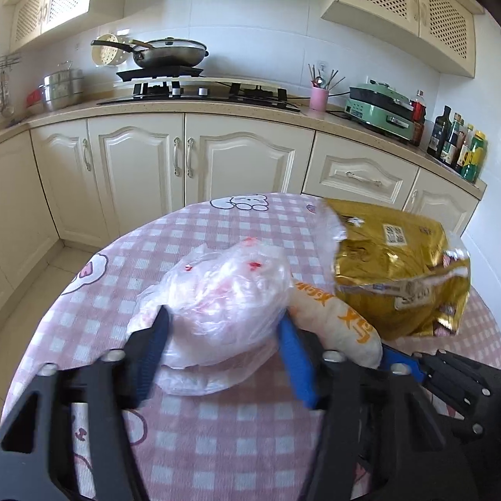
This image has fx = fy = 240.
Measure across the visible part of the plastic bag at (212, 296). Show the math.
Actual size: about 6.2 cm
Edge pixels: (193, 367), (225, 250)
Apparent size = sqrt((225 - 193)^2 + (367 - 250)^2) = 121 px
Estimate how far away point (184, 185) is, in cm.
82.4
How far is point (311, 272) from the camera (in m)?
0.225
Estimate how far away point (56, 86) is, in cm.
83.8
